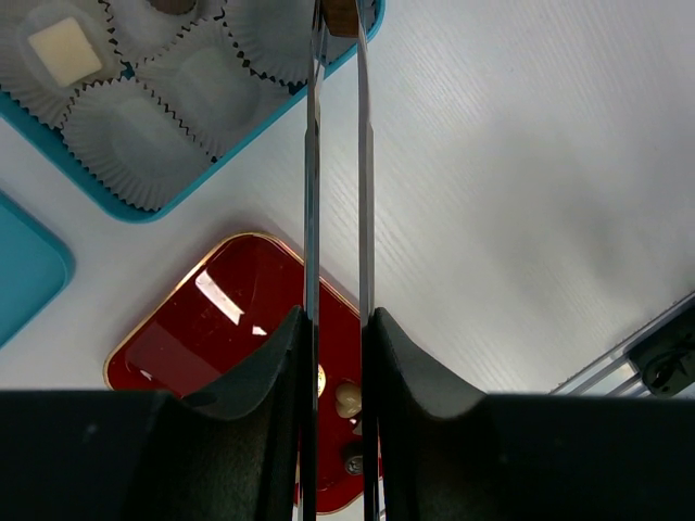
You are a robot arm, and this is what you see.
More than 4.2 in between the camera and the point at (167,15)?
yes
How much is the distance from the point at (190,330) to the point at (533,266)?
Around 26.9 cm, point to point.
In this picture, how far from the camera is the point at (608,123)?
30.2 cm.
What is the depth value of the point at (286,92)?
Depth: 24.5 cm.
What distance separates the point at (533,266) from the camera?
Maybe 33.6 cm.
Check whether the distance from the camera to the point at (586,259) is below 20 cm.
no
